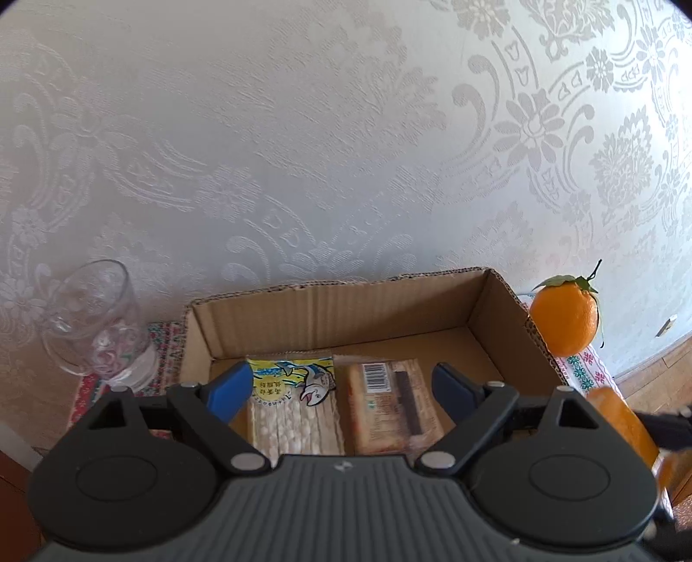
Query: what's the real distance the cardboard box at pixel (338, 311) to the yellow fish-print packet at pixel (295, 407)
I need it in centimeters. Return JSON.
Result: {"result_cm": 8.0}
Query: Can you tell me whether the brown barcoded bar at pixel (390, 407) or the cardboard box at pixel (338, 311) is closer to the camera? Return JSON.
Result: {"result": "brown barcoded bar"}
Query: Please report the distance between the lens and the yellow fish-print packet at pixel (295, 407). I need it in centimeters. Return JSON.
Result: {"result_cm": 21.0}
Query: How far away does the point at (387, 85) sit from the point where this was shot in centimeters? Return JSON.
Result: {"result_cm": 18.9}
Query: Which one is more distant from the lens: the point at (187, 174) or the point at (236, 253)? Return JSON.
Result: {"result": "point at (236, 253)"}
Query: Given the point at (459, 80) and the point at (447, 320), return the one closer to the camera. Return JSON.
Result: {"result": "point at (459, 80)"}
Query: Compute the depth of the point at (133, 299) in camera coordinates. I need it in centimeters. Return JSON.
Result: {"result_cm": 20.9}
